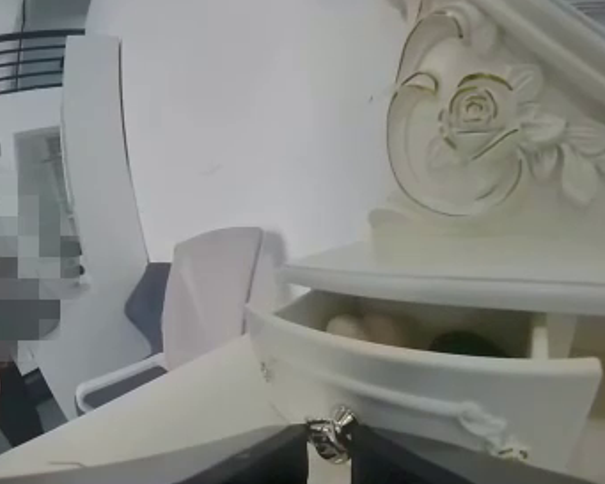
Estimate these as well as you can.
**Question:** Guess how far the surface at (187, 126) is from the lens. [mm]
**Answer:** 628mm

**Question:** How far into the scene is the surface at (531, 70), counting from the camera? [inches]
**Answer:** 5.7in

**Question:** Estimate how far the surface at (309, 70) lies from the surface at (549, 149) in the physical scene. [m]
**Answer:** 0.312m

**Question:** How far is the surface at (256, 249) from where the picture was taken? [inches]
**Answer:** 16.3in

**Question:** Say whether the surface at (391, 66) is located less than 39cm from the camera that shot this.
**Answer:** yes

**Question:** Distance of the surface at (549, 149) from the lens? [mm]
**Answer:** 148mm

